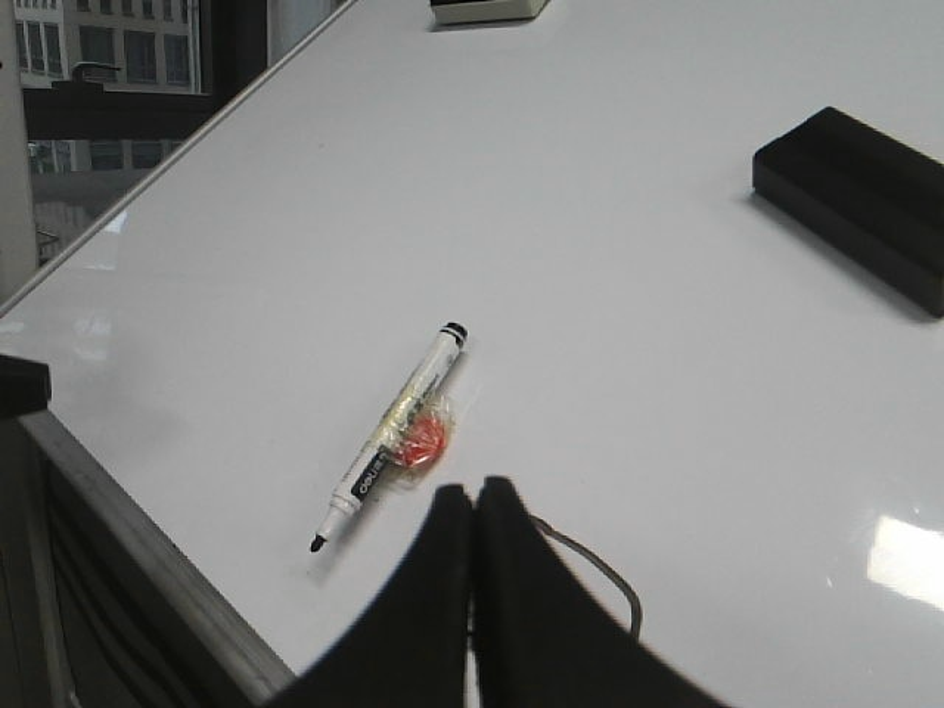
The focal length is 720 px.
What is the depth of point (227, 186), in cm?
64.5
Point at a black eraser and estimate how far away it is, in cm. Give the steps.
Position in the image: (866, 192)
Endpoints: (839, 248), (909, 148)
Apparent span = √((909 - 839)² + (248 - 148)²) = 122 px
Physical span ≈ 5.7 cm
Depth = focal length × physical span / apparent span = 720 × 5.7 / 122 = 33.6 cm
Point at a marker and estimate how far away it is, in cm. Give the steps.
Position in the image: (356, 486)
Endpoints: (312, 551), (460, 325)
Apparent span = √((460 - 312)² + (551 - 325)²) = 270 px
Physical span ≈ 13.8 cm
Depth = focal length × physical span / apparent span = 720 × 13.8 / 270 = 36.8 cm
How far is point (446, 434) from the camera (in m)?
0.377
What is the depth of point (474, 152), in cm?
53.3
